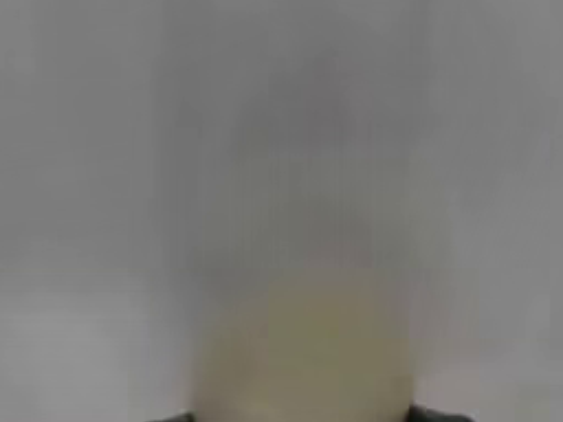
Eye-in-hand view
The depth of the spot at pixel (75, 227) is 22.4 centimetres.
The actual distance between the spot at pixel (229, 161) and the spot at pixel (278, 247) is close to 3.2 centimetres.
From the lens, the spot at pixel (456, 390) is about 26.0 centimetres away.
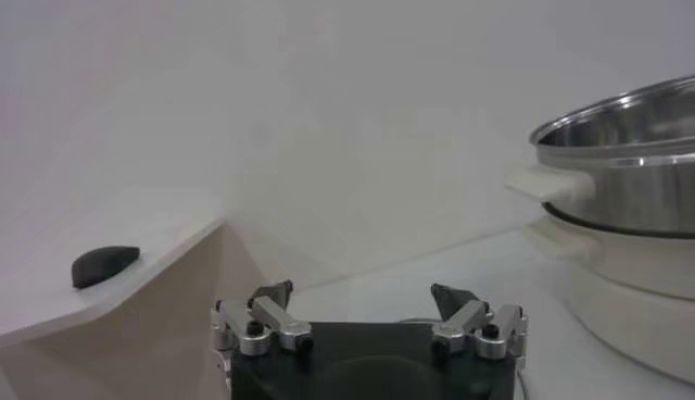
The depth of the spot at pixel (339, 162) is 66.2 centimetres.
The actual distance between the spot at pixel (576, 122) and the spot at pixel (637, 225) is close to 17.5 centimetres.
From the lens, the spot at pixel (591, 310) is about 36.9 centimetres away.
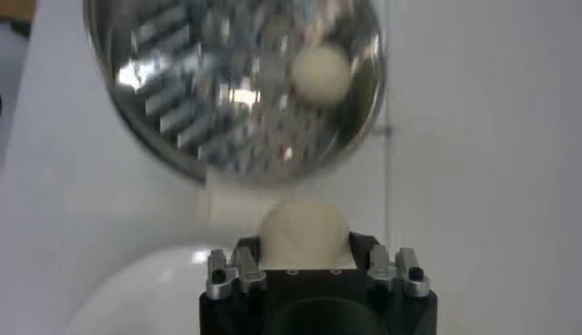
The depth of the spot at pixel (173, 268) is 41.3 centimetres.
The actual distance between the spot at pixel (342, 64) and the spot at pixel (173, 268) is close to 34.7 centimetres.
From the lens, the spot at pixel (195, 108) is about 32.2 centimetres away.
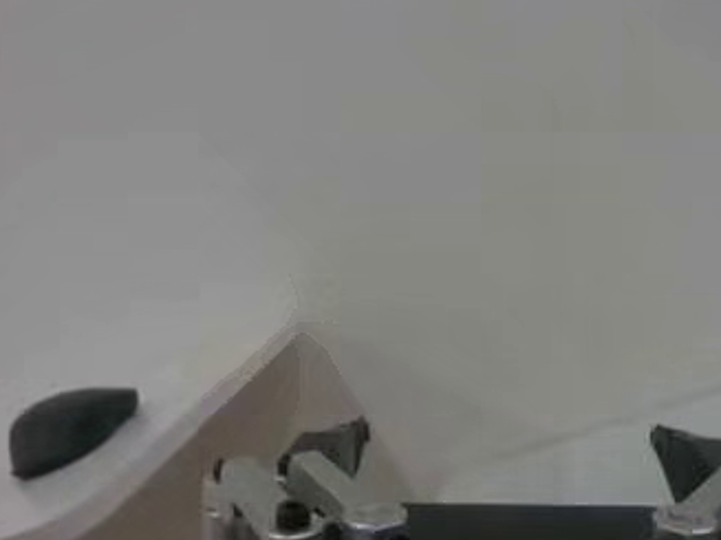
The depth of the spot at pixel (7, 477) is 55.6 centimetres.
The actual distance between the spot at pixel (426, 318) and the spot at pixel (292, 208) is close to 16.0 centimetres.
From the lens, the spot at pixel (51, 177) is about 73.4 centimetres away.
